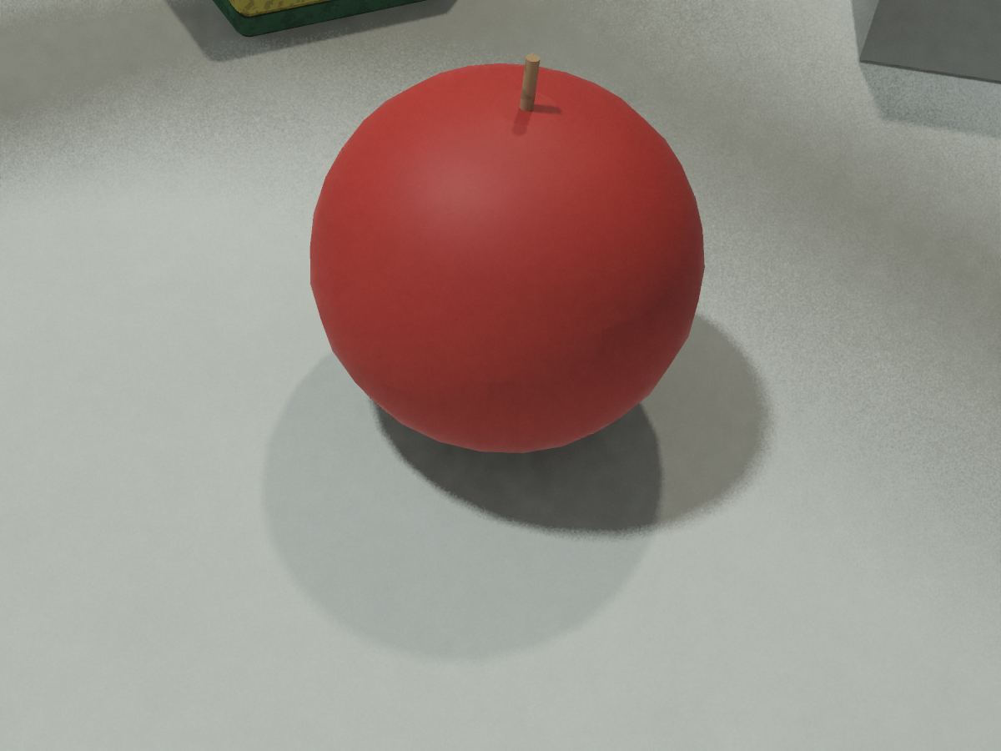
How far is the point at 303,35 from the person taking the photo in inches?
14.72

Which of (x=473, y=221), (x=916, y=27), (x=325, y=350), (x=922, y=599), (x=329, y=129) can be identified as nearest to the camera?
(x=473, y=221)

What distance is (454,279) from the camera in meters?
0.221

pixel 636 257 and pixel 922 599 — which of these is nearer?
pixel 636 257

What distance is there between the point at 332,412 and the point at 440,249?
0.064 metres

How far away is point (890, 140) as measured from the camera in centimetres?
36.5

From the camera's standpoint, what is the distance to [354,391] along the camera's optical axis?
0.278 meters

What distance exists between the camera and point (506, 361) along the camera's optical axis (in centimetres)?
22.6

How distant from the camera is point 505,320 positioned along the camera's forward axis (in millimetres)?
222

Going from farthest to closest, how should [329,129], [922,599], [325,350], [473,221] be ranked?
[329,129]
[325,350]
[922,599]
[473,221]

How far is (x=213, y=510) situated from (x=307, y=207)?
9.6cm

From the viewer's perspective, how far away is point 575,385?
0.759 ft

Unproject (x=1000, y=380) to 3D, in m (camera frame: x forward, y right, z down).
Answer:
(0.300, 0.116, 0.001)

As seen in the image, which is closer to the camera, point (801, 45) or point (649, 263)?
point (649, 263)

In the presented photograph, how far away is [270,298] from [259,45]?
10.6cm

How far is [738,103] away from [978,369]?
0.365 feet

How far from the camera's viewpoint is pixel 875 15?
1.252ft

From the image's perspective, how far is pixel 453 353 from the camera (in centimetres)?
22.6

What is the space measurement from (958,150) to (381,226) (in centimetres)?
20.7

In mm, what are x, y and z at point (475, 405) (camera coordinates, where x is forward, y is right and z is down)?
(233, -5, 5)

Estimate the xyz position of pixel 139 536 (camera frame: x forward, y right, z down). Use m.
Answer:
(0.246, -0.068, 0.031)

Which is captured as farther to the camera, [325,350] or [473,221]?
[325,350]

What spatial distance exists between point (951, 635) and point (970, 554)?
2.2cm
